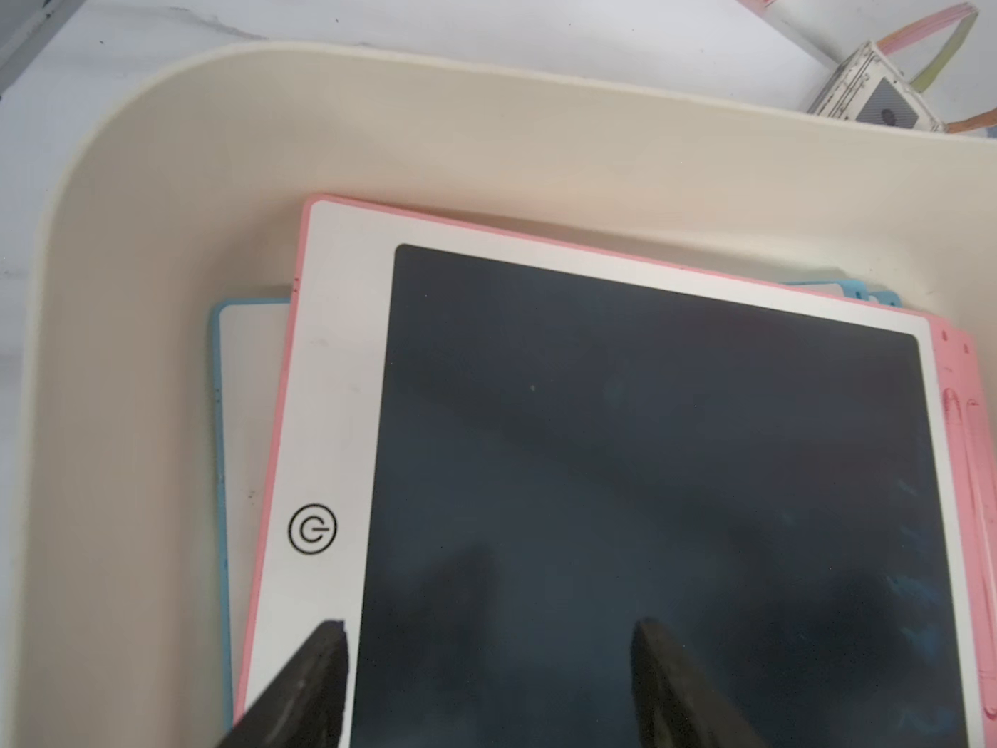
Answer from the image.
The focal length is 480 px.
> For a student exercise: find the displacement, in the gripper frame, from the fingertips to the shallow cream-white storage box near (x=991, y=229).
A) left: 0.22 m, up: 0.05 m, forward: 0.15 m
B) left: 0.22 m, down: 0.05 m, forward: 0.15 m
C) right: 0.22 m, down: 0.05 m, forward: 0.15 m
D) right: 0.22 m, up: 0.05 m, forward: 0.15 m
D
